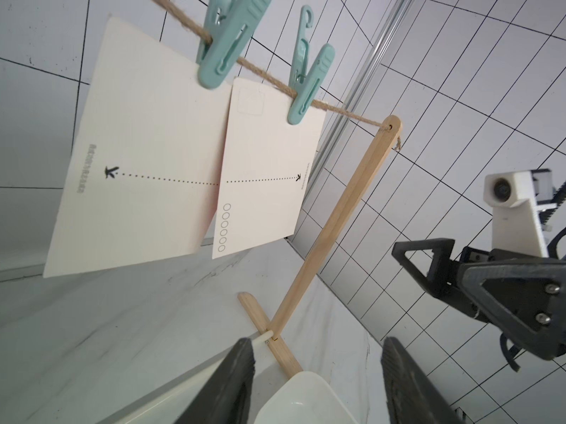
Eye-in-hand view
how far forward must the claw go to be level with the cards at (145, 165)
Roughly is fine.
~3 inches.
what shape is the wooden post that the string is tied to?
It's a long, straight, narrow bar with a rounded top end.
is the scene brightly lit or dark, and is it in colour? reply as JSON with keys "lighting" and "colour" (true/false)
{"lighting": "bright", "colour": true}
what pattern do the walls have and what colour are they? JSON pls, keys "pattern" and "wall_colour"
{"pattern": "grid of dark lines", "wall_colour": "white"}
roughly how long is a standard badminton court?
A standard badminton court is 13.4 metres long.
